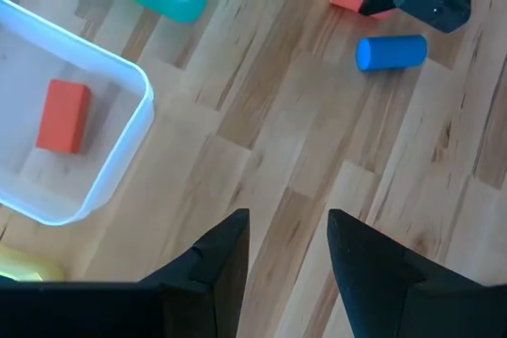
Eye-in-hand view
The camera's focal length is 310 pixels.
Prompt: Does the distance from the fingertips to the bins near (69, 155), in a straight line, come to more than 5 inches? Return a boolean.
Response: true

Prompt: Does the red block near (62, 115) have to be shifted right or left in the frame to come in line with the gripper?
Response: right

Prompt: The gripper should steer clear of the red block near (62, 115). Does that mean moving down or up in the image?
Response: down

